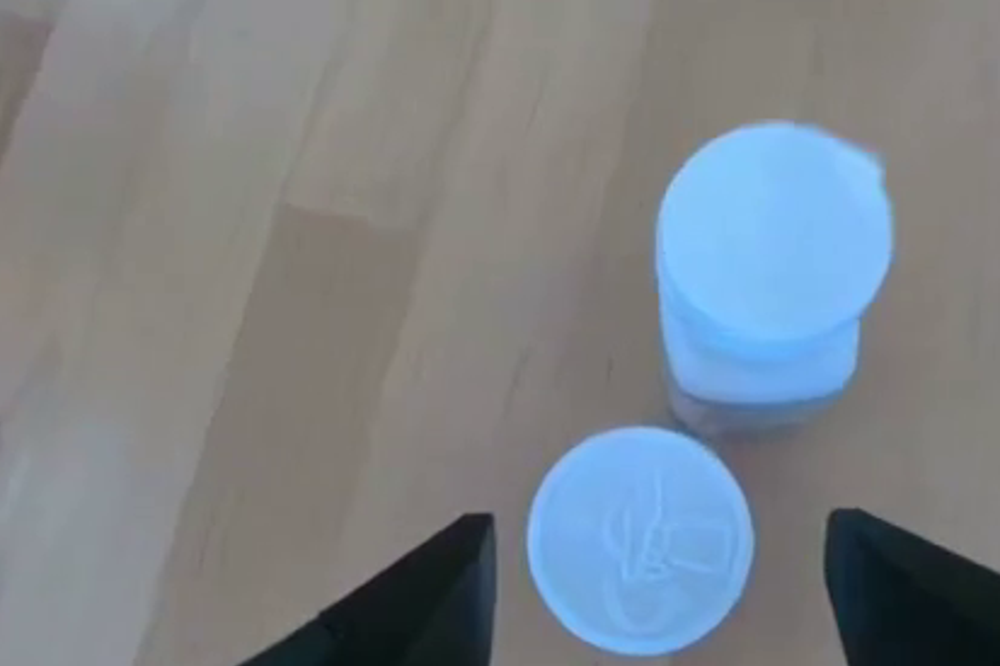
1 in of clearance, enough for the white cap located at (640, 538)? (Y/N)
N

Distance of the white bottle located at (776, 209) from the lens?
12.9 cm

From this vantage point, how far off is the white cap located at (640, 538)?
12.9 cm

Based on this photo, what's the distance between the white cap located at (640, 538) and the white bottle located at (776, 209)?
5.8 cm

